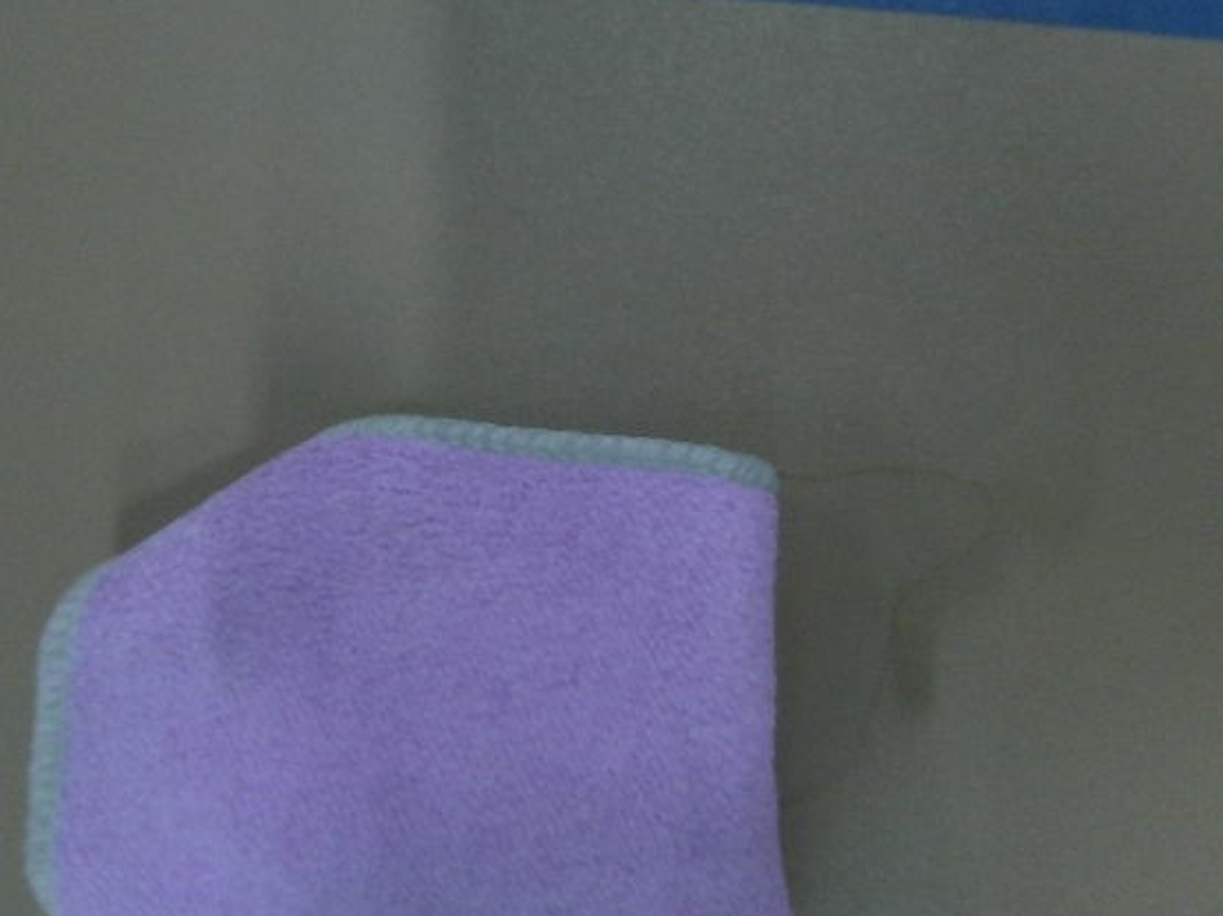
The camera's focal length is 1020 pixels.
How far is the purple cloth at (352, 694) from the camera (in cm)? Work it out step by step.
Physical size ≈ 13.0 cm
Edge pixels: (40, 694), (773, 694)
Size in the image = 773 - 40 = 733 px
Depth = focal length · physical size / size in the image = 1020 · 13.0 / 733 = 18.1 cm
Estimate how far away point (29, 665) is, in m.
0.210
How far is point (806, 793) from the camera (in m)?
0.202
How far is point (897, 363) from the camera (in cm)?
19.4
